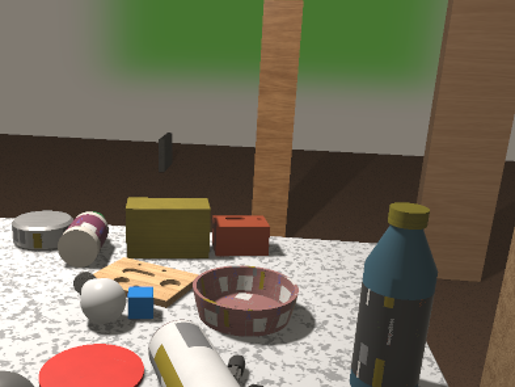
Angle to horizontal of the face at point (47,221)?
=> 1 deg.
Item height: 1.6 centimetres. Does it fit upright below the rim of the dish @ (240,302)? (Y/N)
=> Y.
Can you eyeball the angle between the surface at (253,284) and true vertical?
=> 13 deg.
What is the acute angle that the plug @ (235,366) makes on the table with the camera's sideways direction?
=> 83 deg.
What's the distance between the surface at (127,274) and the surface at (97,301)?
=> 12.4 centimetres.
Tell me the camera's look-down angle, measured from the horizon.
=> 15 deg.
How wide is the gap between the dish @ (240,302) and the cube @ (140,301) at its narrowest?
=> 4.2 centimetres.
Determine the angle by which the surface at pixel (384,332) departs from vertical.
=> 0 deg.
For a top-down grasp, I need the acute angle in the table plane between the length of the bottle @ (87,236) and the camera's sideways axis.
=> 86 deg.
